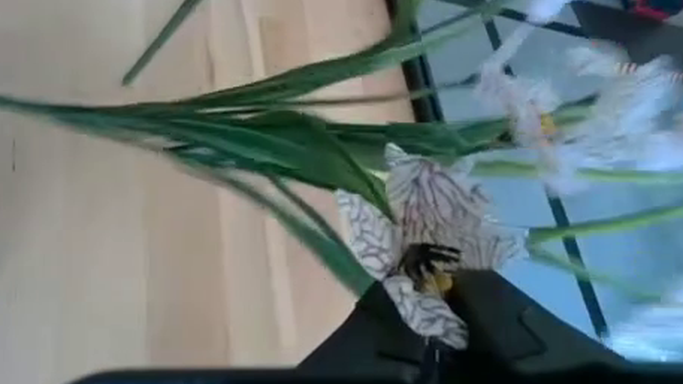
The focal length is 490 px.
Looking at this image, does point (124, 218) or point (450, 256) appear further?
point (124, 218)

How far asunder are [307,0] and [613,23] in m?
2.65

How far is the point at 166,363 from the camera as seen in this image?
30.1 centimetres

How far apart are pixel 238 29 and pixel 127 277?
23.4cm

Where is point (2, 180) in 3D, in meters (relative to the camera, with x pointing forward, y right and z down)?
(0.307, -0.206, -0.007)

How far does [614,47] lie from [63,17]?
2.69 metres

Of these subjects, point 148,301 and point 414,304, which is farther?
point 148,301

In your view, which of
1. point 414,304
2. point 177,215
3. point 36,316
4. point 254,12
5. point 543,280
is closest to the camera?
point 414,304

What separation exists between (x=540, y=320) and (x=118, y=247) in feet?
0.99

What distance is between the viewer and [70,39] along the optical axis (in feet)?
1.19

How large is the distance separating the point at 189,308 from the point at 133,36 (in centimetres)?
21.6

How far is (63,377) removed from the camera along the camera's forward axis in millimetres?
278

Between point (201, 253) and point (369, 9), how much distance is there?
0.32m

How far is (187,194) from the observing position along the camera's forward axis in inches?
13.77

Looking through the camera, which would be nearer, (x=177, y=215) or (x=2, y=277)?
(x=2, y=277)

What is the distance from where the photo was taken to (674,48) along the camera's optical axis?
8.969 ft

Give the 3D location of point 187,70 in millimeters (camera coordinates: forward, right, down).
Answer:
(392, -122, -96)

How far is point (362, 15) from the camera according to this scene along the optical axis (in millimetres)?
506

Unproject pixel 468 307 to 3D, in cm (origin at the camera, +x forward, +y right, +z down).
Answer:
(7.2, 1.9, 1.7)

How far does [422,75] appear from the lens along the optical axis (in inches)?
19.08

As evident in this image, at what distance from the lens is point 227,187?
1.195 feet

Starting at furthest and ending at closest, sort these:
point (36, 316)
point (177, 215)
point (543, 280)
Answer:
point (543, 280), point (177, 215), point (36, 316)

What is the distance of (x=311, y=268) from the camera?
0.36 m
